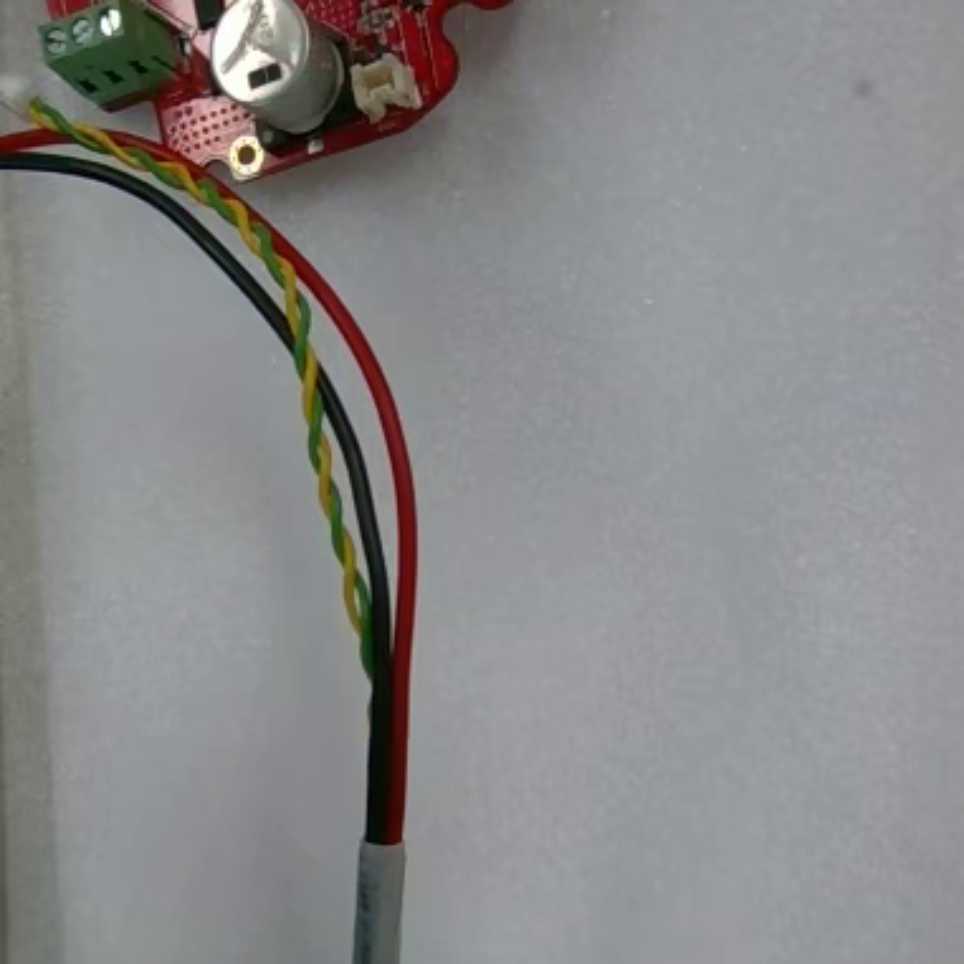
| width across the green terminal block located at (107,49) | 0.021m |
